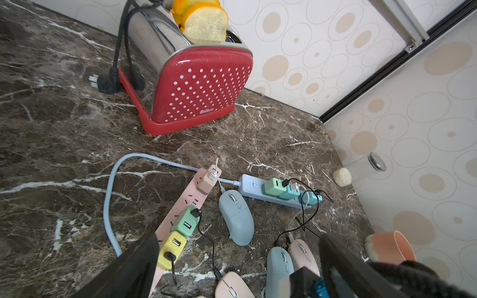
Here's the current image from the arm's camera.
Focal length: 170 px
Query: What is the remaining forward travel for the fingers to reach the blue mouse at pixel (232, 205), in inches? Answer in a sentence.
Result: In the gripper's forward direction, the gap from the tips to the blue mouse at pixel (232, 205) measures 8.0 in.
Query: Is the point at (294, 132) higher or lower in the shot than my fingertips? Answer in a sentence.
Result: The point at (294, 132) is higher in the shot.
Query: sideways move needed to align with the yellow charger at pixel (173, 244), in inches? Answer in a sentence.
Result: The TCP must translate sideways to align with the yellow charger at pixel (173, 244), by 3.4 in left.
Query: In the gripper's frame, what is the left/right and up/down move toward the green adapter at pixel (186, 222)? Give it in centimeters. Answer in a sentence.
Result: Aligning the claw with the green adapter at pixel (186, 222) in the tool frame takes 7.6 cm left and 12.0 cm down.
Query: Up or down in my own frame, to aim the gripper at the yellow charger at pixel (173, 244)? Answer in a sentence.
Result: For pointing at the yellow charger at pixel (173, 244), the required vertical shift in gripper coordinates is down.
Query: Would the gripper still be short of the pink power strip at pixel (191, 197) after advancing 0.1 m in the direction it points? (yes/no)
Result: yes
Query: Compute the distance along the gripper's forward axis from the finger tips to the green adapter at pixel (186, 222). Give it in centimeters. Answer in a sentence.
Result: Measured along the approach axis, the fingertips are short of the green adapter at pixel (186, 222) by 11.7 cm.
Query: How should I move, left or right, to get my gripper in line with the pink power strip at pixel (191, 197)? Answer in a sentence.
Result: From the hand's current position, the pink power strip at pixel (191, 197) is to the left.
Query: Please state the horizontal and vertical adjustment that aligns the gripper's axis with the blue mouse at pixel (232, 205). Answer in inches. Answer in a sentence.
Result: In the end effector's frame, pointing the fingers straight at the blue mouse at pixel (232, 205) calls for a shift of 0.3 in left and 6.7 in down.
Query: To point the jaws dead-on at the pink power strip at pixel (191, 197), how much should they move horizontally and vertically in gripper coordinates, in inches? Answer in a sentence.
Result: The sideways and vertical offset from the gripper's axis to the pink power strip at pixel (191, 197) is 3.4 in left and 5.3 in down.
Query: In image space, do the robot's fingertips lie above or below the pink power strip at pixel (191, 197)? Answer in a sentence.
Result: The robot's fingertips appear below the pink power strip at pixel (191, 197) in the photo.
